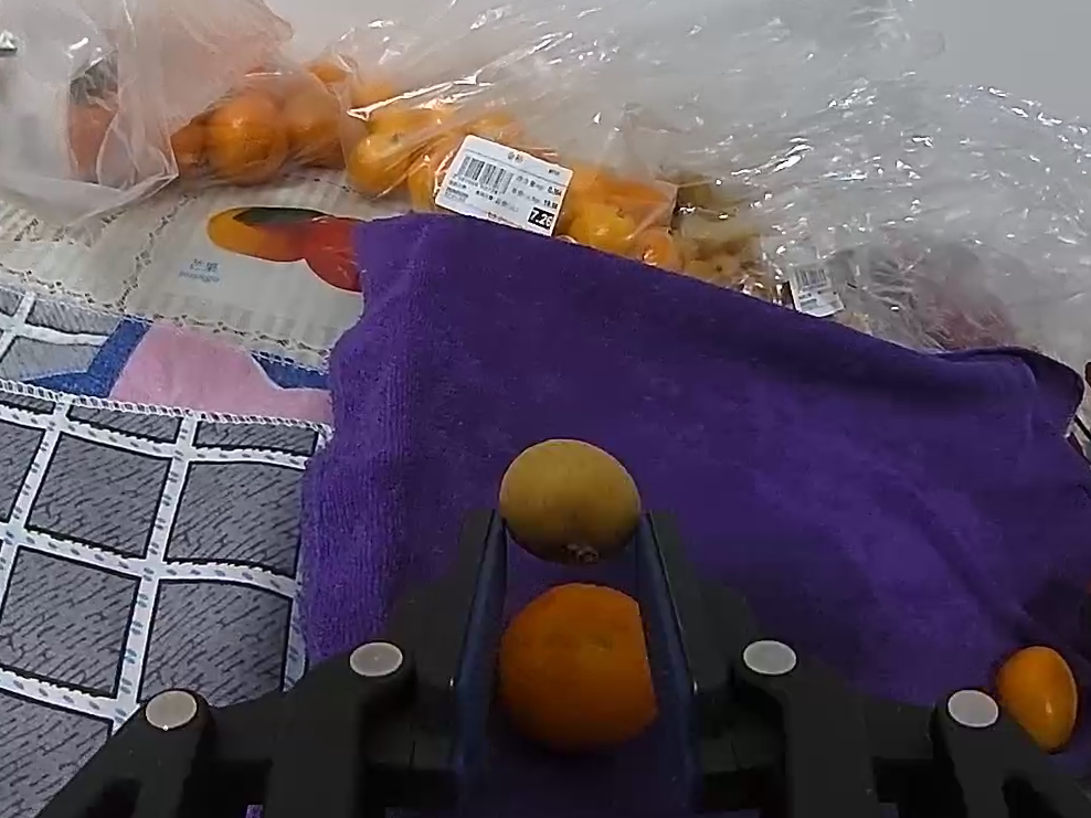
- If the photo were a map with north at the top, would the mandarin at column 576, row 666 be north of the small yellow-green round fruit at column 567, row 500?
- No.
- Turn the image a quarter turn counterclockwise. Which of the small yellow-green round fruit at column 567, row 500 or the mandarin at column 576, row 666 would then be further left?
- The small yellow-green round fruit.
- If the camera pans steadily, which direction, left or right, keeps the purple towel at column 758, row 427 in view the longest?
- Right.
